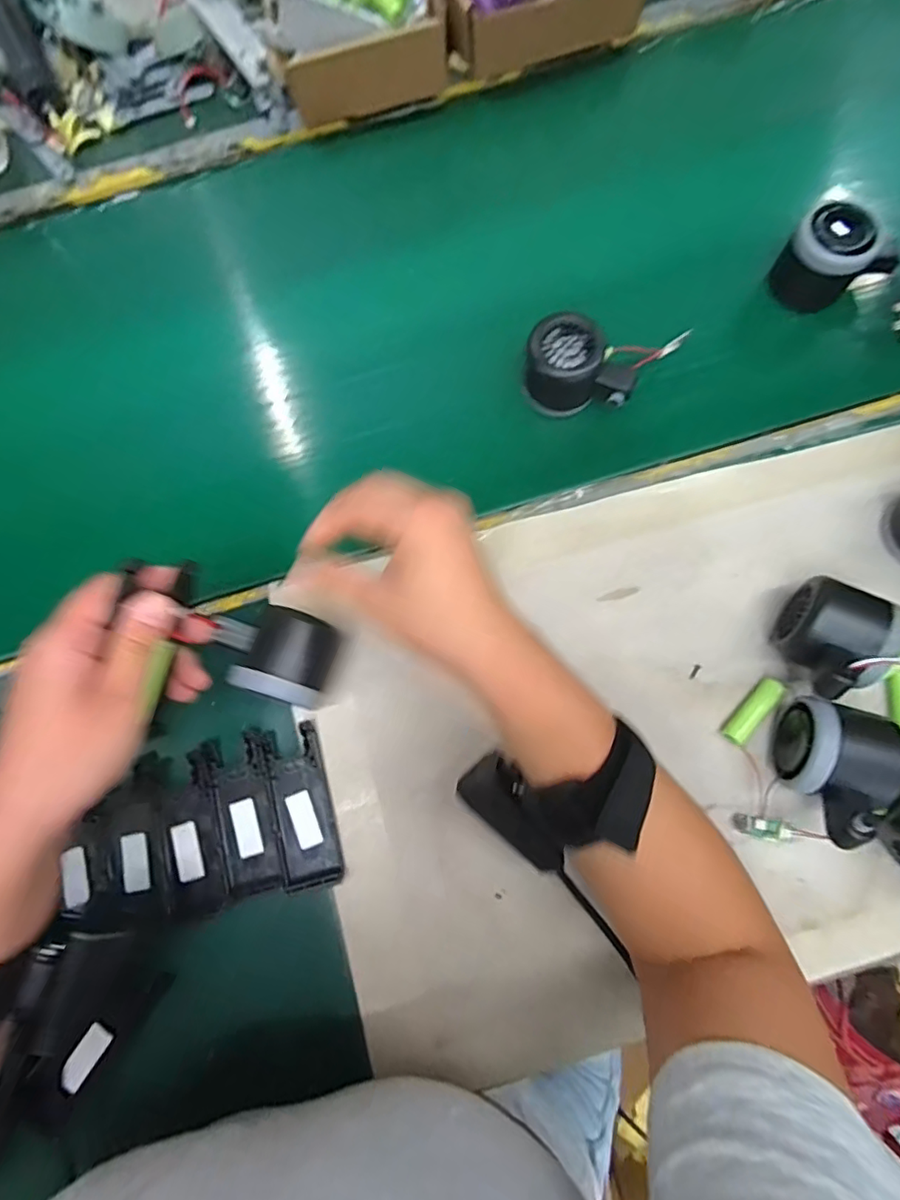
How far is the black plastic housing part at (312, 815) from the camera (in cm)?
38.1
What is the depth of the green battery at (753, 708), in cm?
38.1
